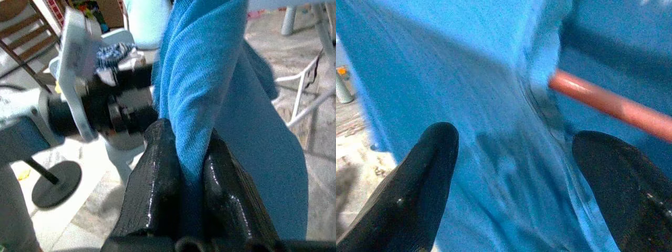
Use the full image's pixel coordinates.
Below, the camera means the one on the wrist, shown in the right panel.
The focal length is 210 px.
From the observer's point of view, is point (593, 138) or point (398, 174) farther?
point (593, 138)

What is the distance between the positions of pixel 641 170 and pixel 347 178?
1.177 m

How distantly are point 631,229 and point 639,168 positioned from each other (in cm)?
1.9

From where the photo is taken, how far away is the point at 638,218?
62 mm

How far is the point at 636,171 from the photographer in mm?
64

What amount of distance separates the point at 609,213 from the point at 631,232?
0.037 ft

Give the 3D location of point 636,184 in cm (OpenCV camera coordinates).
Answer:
(3.8, 1.7, 6.2)

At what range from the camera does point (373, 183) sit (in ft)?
3.049

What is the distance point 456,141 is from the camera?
0.310ft

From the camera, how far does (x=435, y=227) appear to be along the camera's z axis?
7.5cm

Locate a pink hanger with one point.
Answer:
(609, 102)

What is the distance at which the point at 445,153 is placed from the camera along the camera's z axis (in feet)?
0.256

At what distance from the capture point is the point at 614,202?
0.240ft

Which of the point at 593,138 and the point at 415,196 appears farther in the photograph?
the point at 593,138

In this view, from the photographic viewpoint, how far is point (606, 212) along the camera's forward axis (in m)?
0.078

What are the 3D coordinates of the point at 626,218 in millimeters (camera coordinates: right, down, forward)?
(38, 29, 67)
